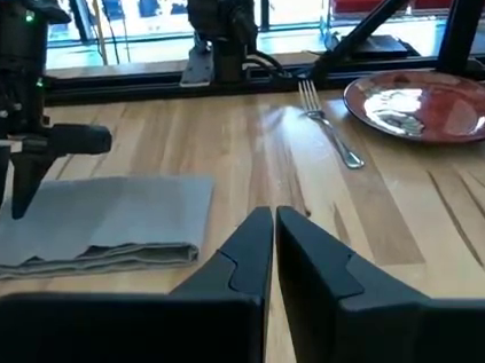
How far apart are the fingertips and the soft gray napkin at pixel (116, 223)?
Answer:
32.4 centimetres.
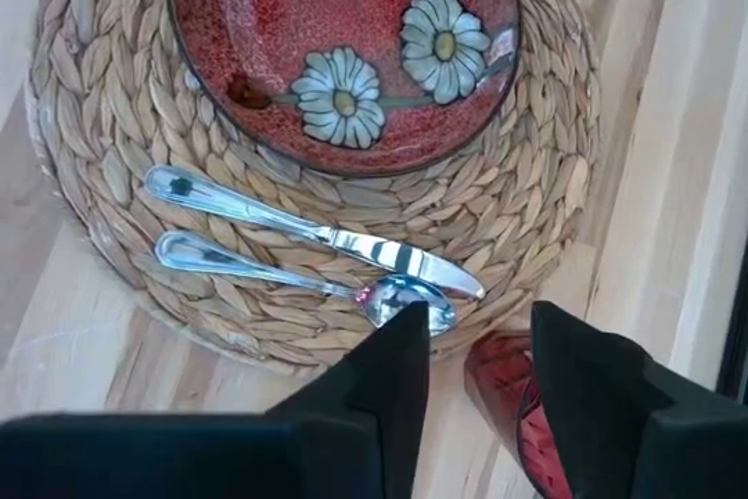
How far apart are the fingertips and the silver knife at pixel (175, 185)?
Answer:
23.3 centimetres.
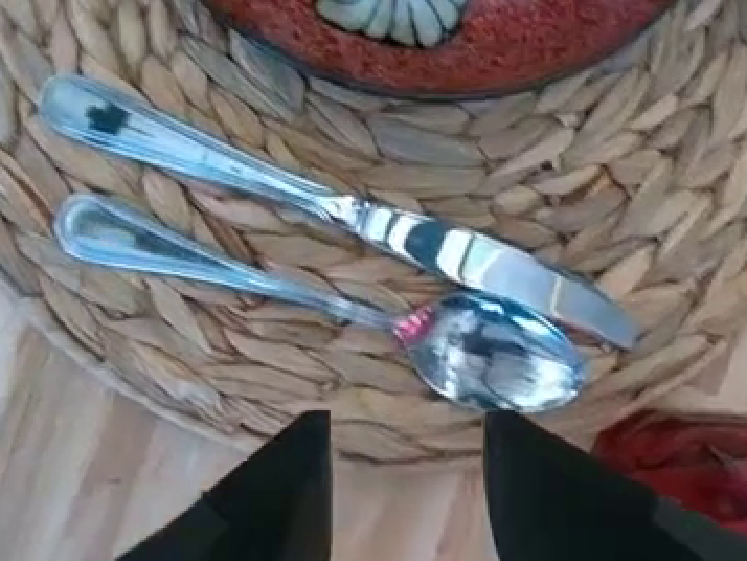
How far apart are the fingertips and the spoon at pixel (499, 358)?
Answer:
10.6 centimetres.
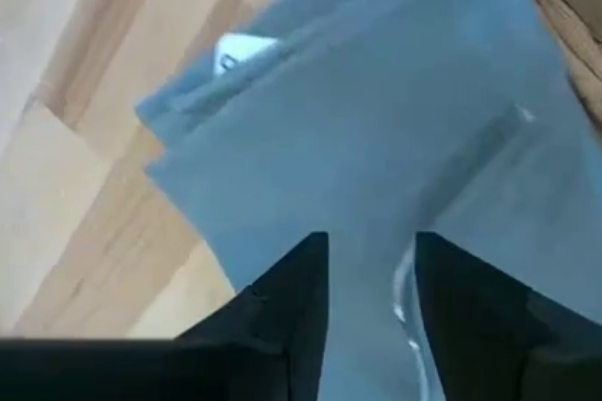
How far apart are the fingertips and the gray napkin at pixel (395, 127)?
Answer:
5.4 centimetres.
